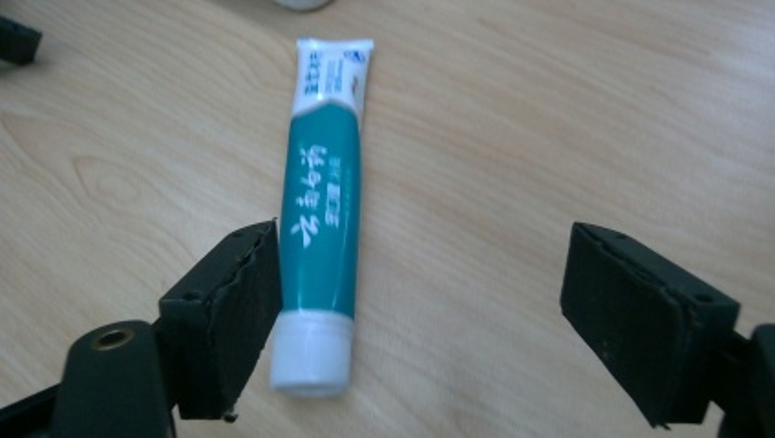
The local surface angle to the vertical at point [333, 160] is 85°.
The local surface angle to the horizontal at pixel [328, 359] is 31°.
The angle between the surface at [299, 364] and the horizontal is 3°.
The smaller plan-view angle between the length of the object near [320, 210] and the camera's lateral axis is 88°.
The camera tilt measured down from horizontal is 60°.
